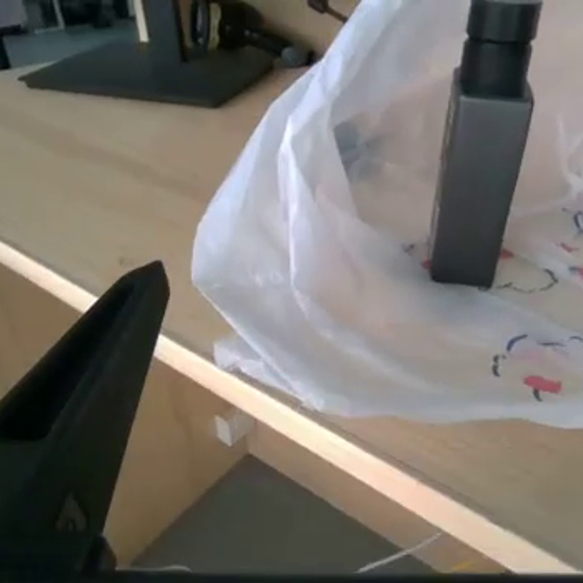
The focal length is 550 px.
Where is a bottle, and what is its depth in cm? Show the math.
Position in the image: (490, 107)
Opposite edges: (446, 134), (523, 146)
Span in pixels = √((523 − 446)² + (146 − 134)²) = 78 px
True span ≈ 3.3 cm
Depth = focal length × true span / span in pixels = 550 × 3.3 / 78 = 23.3 cm
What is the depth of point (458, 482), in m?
0.187
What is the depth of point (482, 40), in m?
0.228
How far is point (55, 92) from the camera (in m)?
0.562
